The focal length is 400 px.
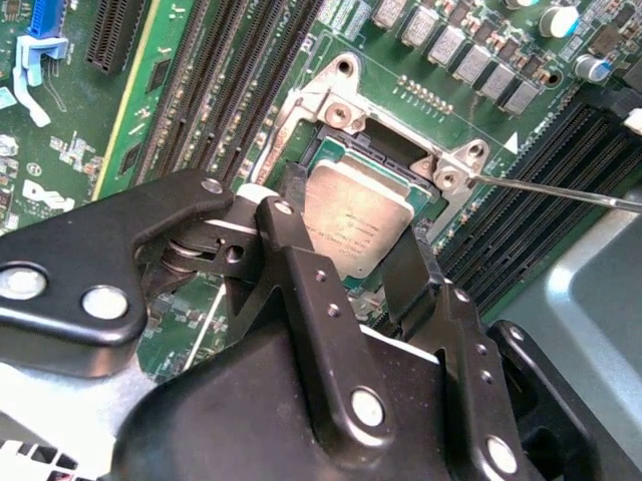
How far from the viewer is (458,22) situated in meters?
0.12

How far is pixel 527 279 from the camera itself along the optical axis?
0.17 meters

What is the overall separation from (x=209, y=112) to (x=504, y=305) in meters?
0.15

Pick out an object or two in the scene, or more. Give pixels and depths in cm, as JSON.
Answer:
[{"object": "cpu", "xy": [359, 212], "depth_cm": 14.7}, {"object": "thin locking lever", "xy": [563, 193], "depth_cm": 11.3}]

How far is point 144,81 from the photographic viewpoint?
0.355ft

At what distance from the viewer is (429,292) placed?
0.12 m

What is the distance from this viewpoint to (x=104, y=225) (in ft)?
0.24

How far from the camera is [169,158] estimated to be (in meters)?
0.14

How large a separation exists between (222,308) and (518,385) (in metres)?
0.13

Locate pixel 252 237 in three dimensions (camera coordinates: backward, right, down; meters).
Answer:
(-0.106, -0.018, 0.000)

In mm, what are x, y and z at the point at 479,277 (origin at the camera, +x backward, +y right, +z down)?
(-171, 69, 17)

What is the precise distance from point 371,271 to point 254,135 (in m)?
0.07

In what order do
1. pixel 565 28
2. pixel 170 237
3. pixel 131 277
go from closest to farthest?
pixel 131 277 < pixel 170 237 < pixel 565 28

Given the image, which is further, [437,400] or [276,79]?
[276,79]

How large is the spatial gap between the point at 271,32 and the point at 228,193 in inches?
2.15

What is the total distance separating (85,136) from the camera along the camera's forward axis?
0.14 metres

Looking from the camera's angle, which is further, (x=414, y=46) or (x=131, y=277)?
(x=414, y=46)

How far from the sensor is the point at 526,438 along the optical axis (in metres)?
0.10
